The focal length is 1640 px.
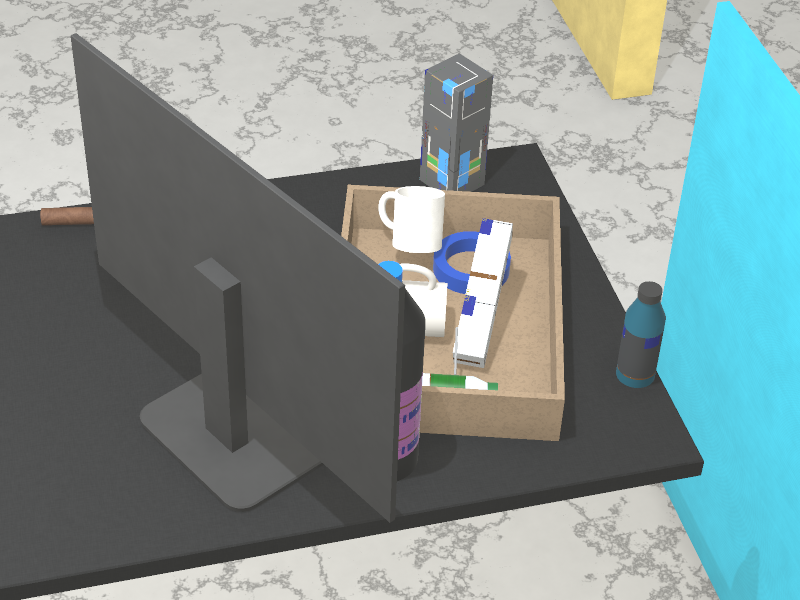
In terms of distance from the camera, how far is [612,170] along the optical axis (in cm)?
368.2

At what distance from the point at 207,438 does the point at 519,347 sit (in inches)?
17.32

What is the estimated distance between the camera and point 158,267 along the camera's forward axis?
2012 millimetres

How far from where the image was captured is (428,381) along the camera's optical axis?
207.6cm

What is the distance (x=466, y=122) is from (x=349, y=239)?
24.2cm

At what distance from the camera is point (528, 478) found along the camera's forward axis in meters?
2.021

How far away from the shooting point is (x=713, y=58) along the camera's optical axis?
249.6 centimetres

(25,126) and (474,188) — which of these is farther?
(25,126)

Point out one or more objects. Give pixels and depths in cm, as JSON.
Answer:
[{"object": "monitor", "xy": [243, 303], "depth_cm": 187.7}, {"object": "bottle", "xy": [641, 337], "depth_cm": 208.2}]

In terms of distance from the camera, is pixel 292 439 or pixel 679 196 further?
pixel 679 196

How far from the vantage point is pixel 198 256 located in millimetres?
1912

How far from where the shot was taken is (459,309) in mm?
2240

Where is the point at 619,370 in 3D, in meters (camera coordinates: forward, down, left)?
(2.144, 0.092, -0.288)

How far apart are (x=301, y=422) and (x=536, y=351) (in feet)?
1.369

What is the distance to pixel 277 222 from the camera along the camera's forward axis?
1.730m

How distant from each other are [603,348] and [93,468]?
2.265ft

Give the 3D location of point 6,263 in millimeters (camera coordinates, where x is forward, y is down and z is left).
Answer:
(2286, -51, 550)

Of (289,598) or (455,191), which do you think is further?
(289,598)
